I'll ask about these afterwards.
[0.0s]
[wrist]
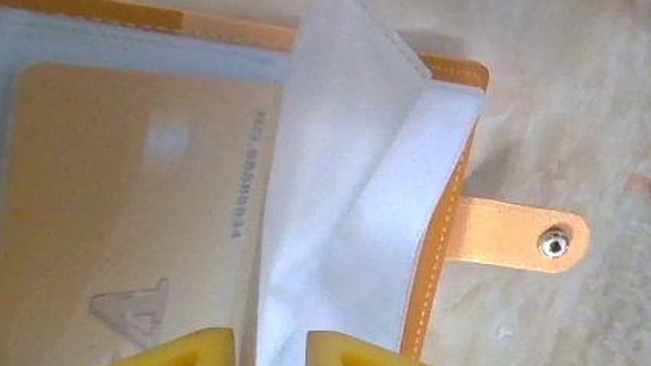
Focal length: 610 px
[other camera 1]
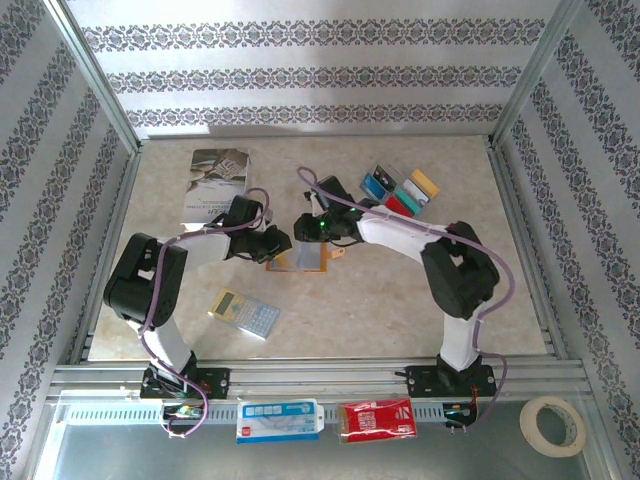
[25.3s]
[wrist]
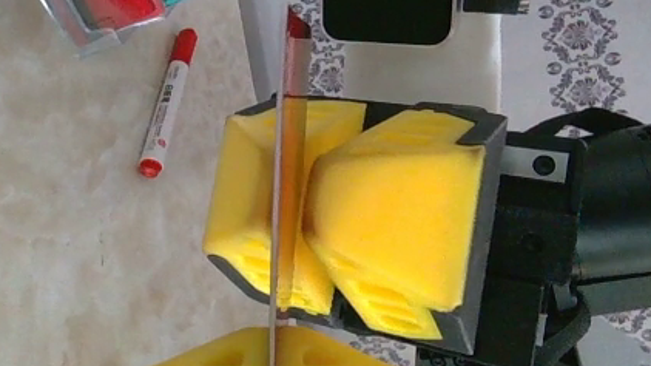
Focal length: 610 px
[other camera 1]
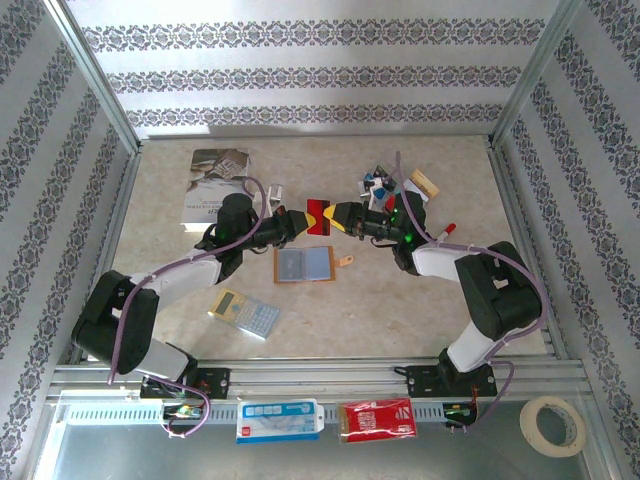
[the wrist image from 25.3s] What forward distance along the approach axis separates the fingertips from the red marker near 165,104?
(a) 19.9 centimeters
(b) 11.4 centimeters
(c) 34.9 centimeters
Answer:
c
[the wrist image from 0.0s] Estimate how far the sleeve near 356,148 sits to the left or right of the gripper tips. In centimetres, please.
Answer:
1.9 centimeters right
